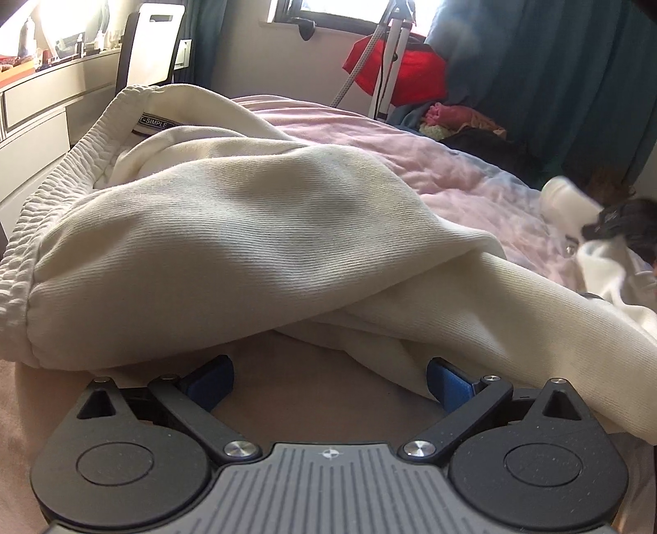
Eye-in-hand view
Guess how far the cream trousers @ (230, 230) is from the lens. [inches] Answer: 4.5 in
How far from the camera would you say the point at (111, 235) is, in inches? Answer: 3.9 in
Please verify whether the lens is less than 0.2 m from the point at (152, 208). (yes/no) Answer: yes
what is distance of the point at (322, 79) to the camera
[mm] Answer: 1290 mm
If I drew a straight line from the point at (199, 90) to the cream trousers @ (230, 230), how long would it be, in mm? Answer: 227 mm
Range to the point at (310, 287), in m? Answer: 0.121 m
